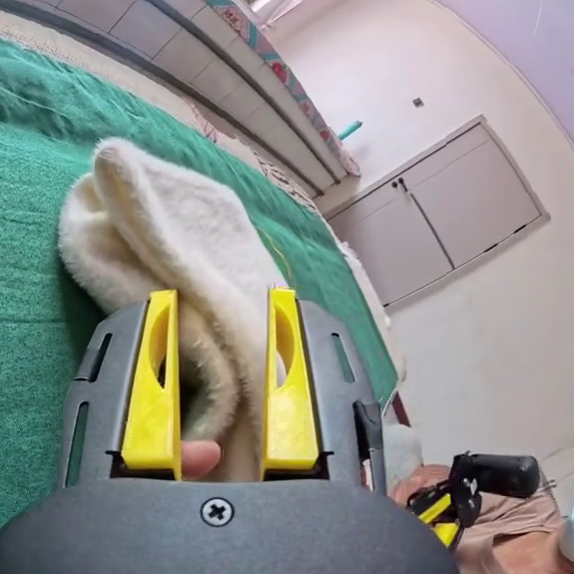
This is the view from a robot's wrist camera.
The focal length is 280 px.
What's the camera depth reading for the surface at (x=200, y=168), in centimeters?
Estimated at 54 centimeters.
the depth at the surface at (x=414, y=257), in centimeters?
The camera is 285 centimeters from the surface at (x=414, y=257).
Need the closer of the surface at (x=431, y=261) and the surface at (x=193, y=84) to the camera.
The nearer one is the surface at (x=193, y=84).
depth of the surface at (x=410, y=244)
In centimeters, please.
The depth is 286 centimeters.
